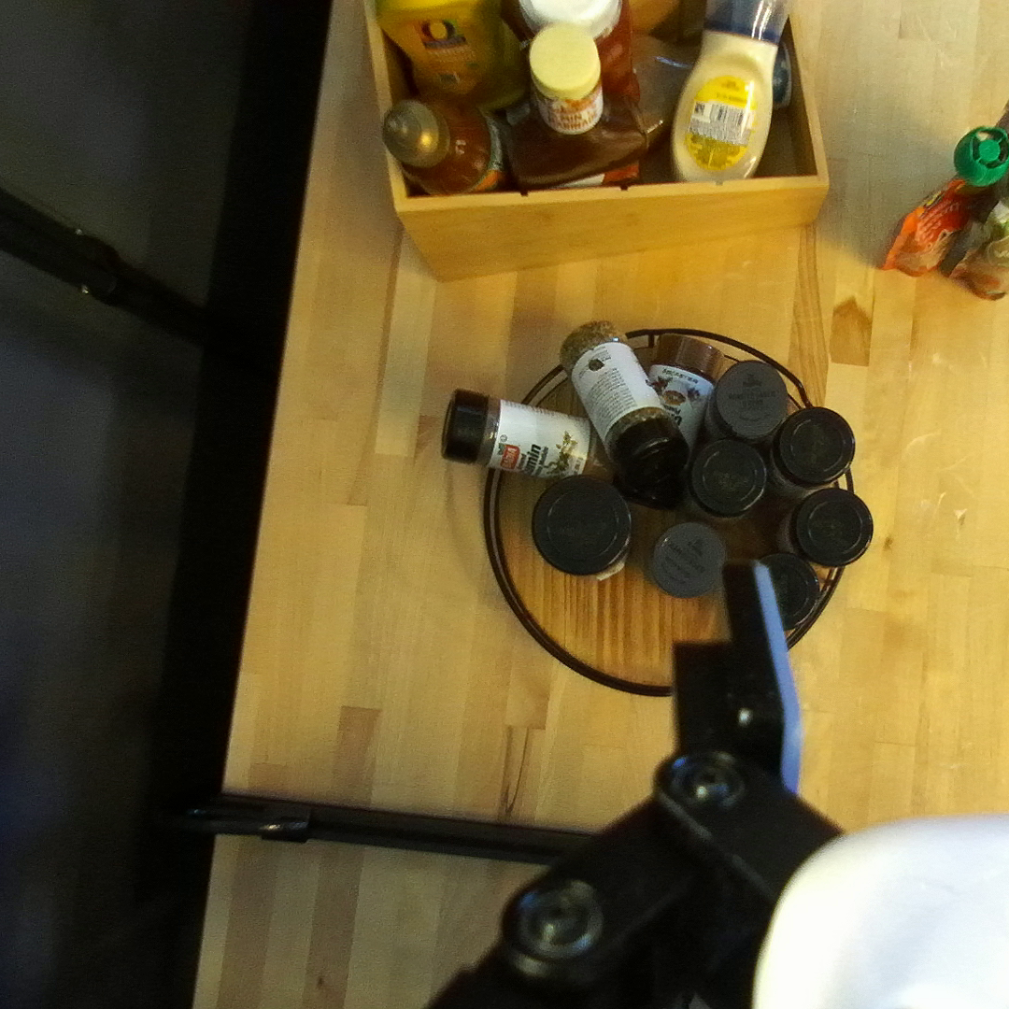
If you measured the spice jar at x=632, y=421 with a tape, what would you get along its longest side? Tell me briefly.
Roughly 13.1cm.
Not the length, the width: how wide is the spice jar at x=632, y=421? Tell me briefly.
I'd put it at 4.2cm.
depth of the condiment box at x=483, y=233
Tell me briefly.
It's roughly 62.3cm from the lens.
Tell me the distance from the camera to the round rack at x=607, y=625. Tell me briefly.
Close to 66.3cm.
